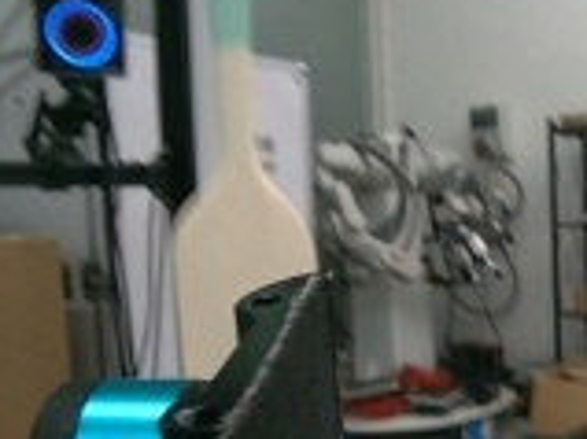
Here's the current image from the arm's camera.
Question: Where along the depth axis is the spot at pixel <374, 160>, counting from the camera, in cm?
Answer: 321.9

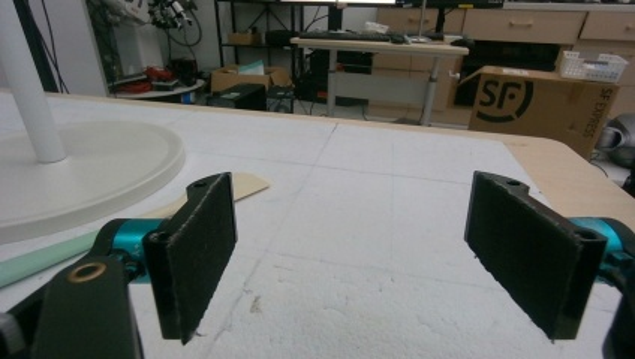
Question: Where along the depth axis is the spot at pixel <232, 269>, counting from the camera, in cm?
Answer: 18.5

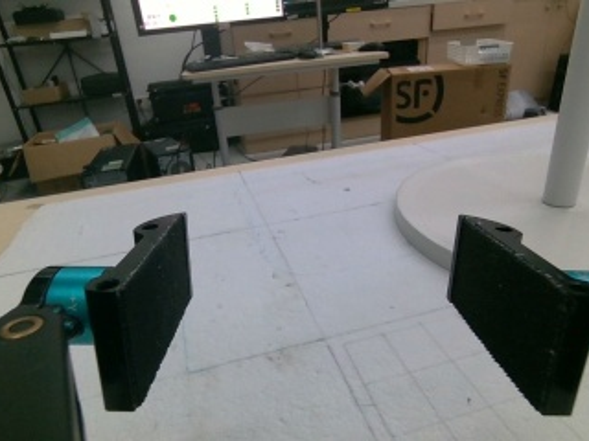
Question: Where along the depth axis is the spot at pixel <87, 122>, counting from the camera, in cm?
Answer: 241.8

